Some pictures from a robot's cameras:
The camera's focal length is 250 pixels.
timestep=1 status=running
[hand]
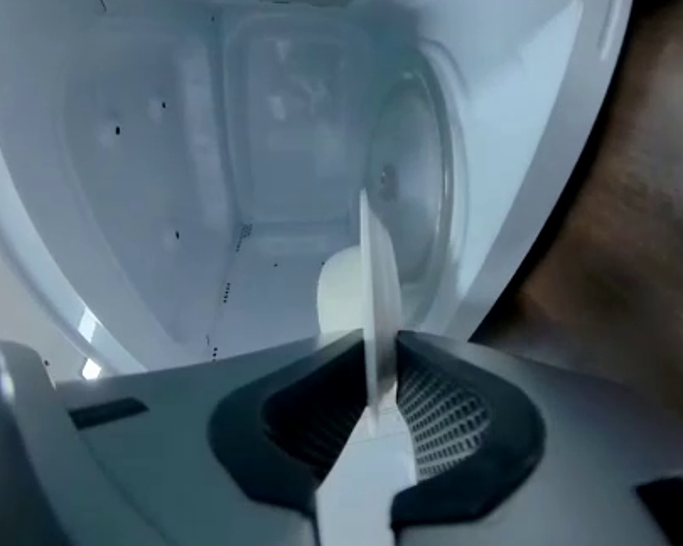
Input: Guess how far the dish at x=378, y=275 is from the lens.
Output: 11.0 centimeters
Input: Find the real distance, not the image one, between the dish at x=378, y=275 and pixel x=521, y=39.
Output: 10.9 centimeters
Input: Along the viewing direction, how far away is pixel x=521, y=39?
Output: 4.9 centimeters
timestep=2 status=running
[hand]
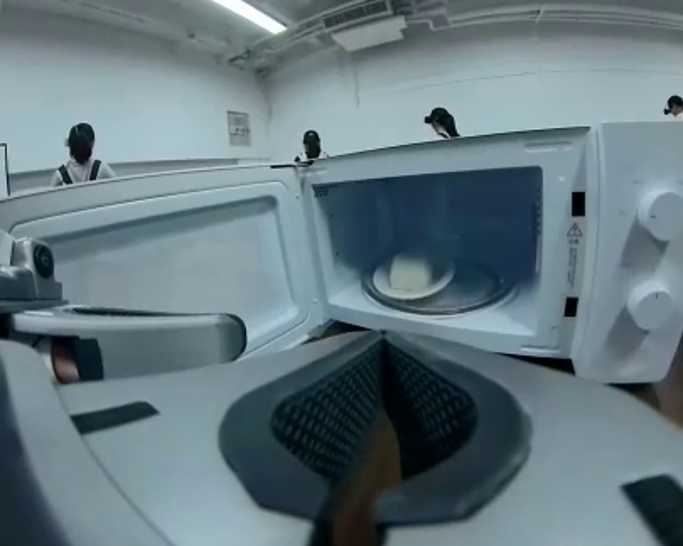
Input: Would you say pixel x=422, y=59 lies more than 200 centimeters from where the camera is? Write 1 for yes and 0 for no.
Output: 1
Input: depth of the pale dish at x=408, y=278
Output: 36.3 centimeters
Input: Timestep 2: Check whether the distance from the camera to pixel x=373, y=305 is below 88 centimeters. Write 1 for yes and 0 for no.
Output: 1
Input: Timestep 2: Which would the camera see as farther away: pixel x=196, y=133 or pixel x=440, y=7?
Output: Pixel x=196, y=133
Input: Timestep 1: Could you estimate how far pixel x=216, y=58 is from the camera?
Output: 20.1 centimeters
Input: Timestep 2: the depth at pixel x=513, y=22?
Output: 170.2 centimeters
